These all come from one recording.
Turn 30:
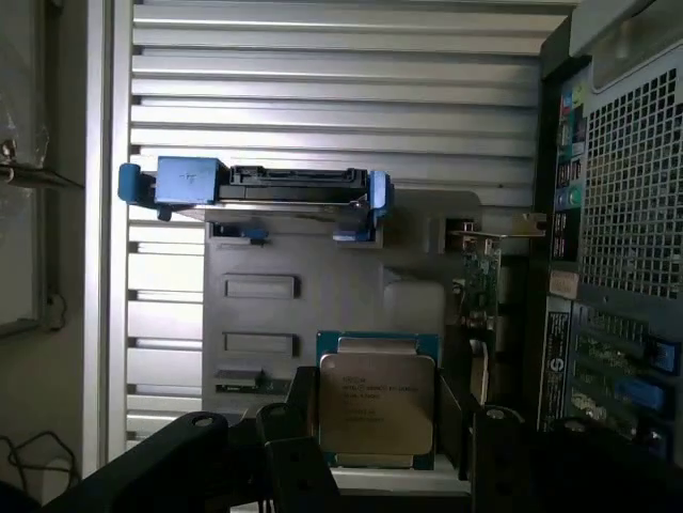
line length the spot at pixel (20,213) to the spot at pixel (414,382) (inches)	50
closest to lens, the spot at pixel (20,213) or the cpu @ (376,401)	cpu @ (376,401)
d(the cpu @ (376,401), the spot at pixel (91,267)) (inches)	12
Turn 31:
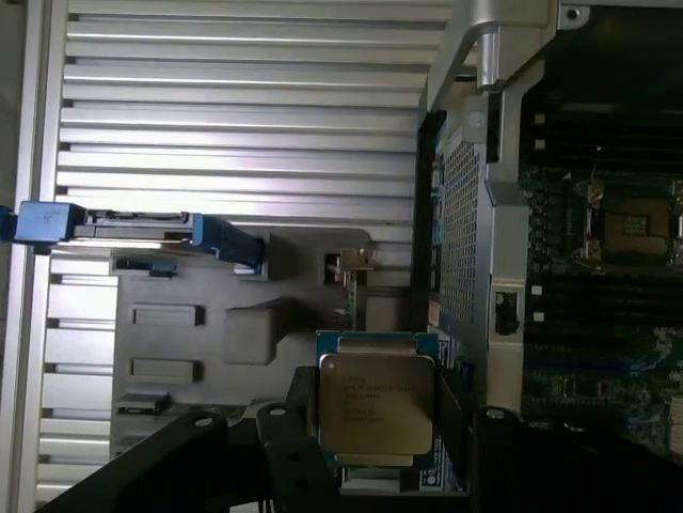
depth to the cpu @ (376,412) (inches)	6
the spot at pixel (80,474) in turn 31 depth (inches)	14
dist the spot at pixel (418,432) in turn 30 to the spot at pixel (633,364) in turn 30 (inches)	6
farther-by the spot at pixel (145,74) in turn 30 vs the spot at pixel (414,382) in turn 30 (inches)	8
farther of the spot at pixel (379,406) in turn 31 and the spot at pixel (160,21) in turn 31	spot at pixel (160,21) in turn 31
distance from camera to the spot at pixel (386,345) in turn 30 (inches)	6
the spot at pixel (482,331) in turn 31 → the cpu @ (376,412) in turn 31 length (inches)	3
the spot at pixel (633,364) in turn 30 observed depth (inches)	9
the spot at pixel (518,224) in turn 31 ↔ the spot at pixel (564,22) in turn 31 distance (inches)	4
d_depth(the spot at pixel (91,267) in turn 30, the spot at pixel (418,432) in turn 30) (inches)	8
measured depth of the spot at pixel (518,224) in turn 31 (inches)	8
